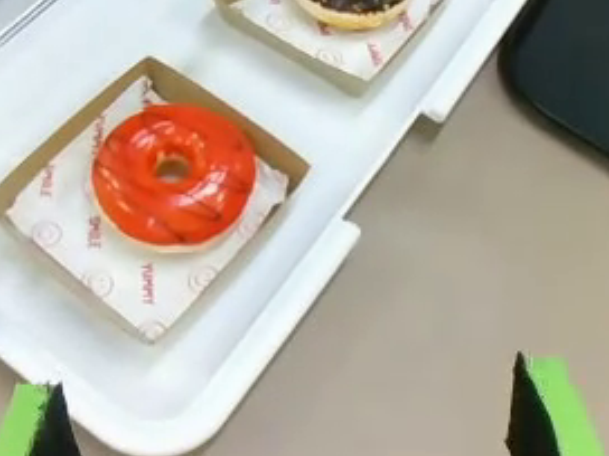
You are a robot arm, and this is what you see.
Q1. What depth does the camera see the point at (307, 144) at? A rough figure will do. Use a full sentence.
A1. The camera is separated from the point at (307, 144) by 51 cm.

Q2. What distance is the point at (310, 320) from the camera at? A rough figure will do. Use a full sentence.
A2. The point at (310, 320) is at a depth of 47 cm.

Q3. When you look at this picture and think about how far things are from the camera, which would you say is nearer, the point at (383, 425) or the point at (383, 21)? Use a full sentence.
A3. Comparing how far the point at (383, 425) and the point at (383, 21) are from the camera, the nearer is the point at (383, 425).

Q4. From where the camera sits, does the point at (240, 63) lie nearer than the point at (164, 414)? Return a boolean.
A4. false

Q5. Say the depth of the point at (363, 101). A rough figure will do. Use a full sentence.
A5. Looking through the camera, the point at (363, 101) is about 52 cm away.

